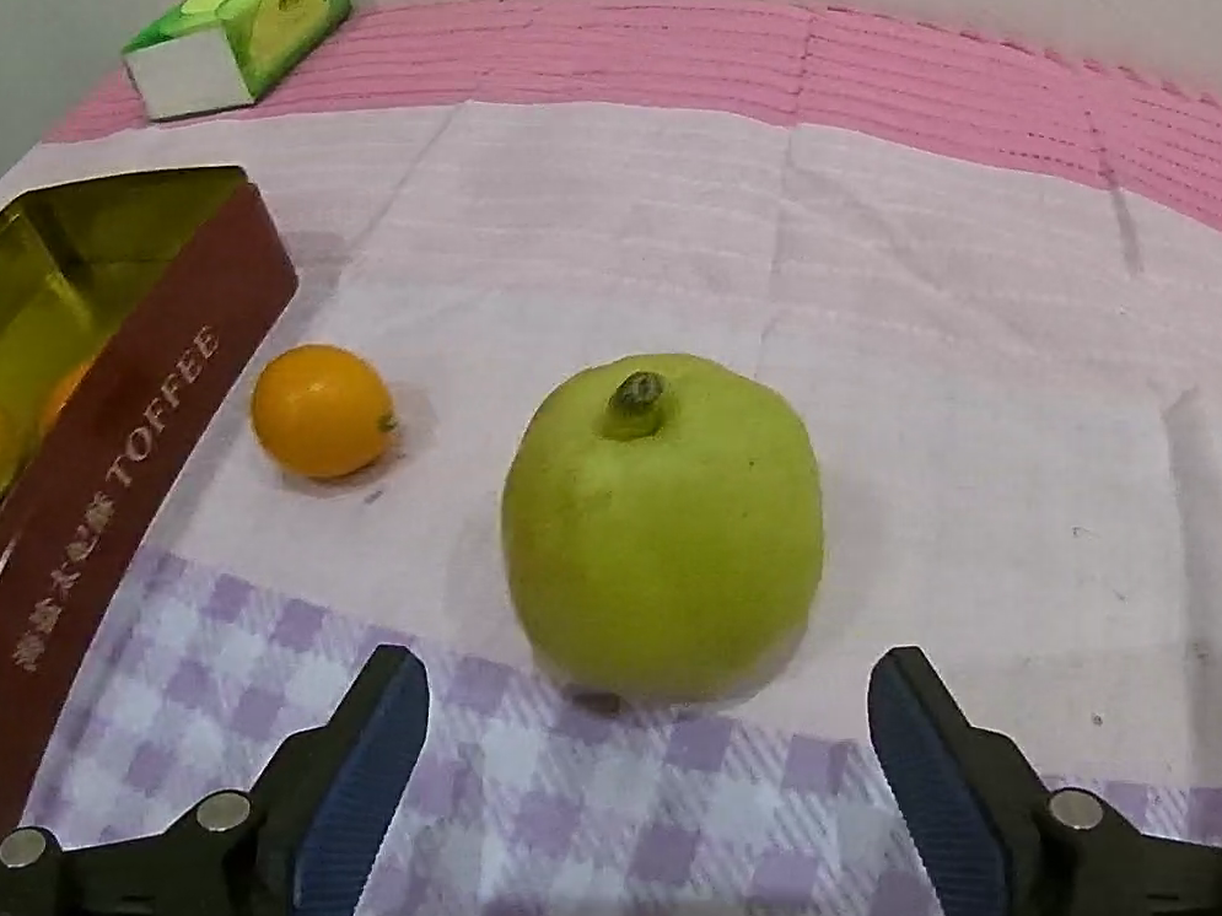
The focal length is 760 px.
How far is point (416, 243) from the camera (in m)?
0.256
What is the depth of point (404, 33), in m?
0.388
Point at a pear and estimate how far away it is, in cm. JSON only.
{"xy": [663, 523], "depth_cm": 12.0}
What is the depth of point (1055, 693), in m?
0.149
